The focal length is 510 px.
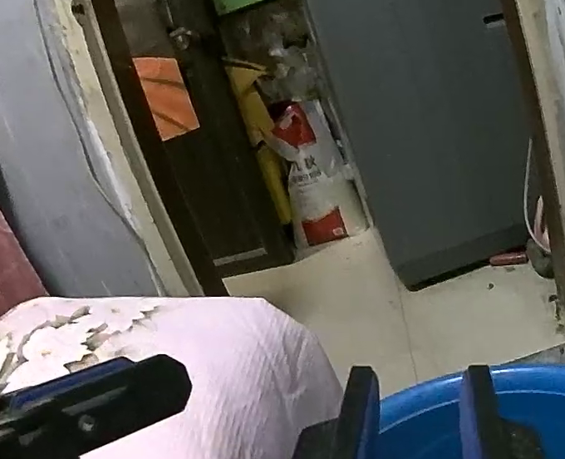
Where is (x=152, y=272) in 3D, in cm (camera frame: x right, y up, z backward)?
(-23.3, -7.2, -88.6)

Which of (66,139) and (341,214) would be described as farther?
(341,214)

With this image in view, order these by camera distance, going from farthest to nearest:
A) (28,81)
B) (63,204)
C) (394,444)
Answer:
(63,204) → (28,81) → (394,444)

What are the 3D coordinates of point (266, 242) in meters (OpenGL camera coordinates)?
(-0.055, -0.042, -1.733)

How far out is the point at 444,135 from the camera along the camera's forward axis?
1103 millimetres

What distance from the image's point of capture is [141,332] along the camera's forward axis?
0.413 m

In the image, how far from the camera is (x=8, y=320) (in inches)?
20.68

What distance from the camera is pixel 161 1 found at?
4.904ft

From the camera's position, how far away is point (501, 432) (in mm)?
84

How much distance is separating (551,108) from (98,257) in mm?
811

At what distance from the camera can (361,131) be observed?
111.8 centimetres

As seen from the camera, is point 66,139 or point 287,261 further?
point 287,261

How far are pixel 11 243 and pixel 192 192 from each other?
928 millimetres

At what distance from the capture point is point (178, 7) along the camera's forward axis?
1504 millimetres

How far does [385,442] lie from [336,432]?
0.908 feet

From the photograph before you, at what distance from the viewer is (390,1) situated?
1.011 metres

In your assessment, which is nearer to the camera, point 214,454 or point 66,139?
point 214,454

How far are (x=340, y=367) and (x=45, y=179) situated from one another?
74.3 centimetres

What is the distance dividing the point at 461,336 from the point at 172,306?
30.32 inches

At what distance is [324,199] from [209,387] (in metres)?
1.418

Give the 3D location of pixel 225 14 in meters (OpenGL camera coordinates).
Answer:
(-0.245, 0.788, -1.782)

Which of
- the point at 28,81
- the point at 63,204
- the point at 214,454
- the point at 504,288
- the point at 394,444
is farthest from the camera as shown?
the point at 504,288

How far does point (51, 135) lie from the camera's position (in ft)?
2.662
